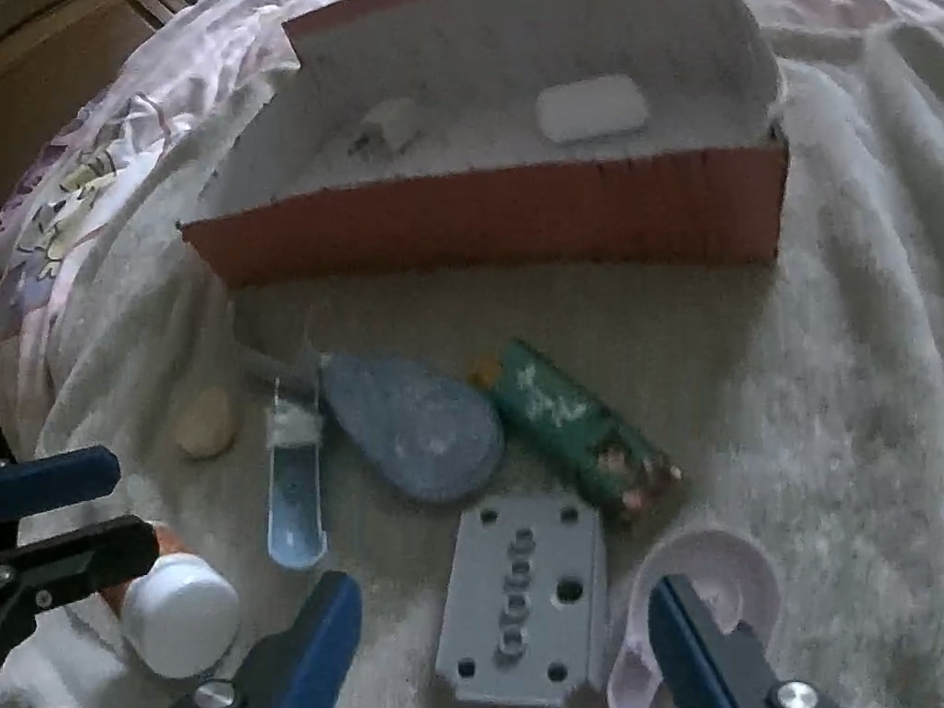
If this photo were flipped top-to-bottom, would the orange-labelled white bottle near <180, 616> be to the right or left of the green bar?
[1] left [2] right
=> 1
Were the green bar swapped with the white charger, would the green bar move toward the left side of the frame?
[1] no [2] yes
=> 2
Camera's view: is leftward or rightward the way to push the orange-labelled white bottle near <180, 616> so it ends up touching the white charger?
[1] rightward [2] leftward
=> 1
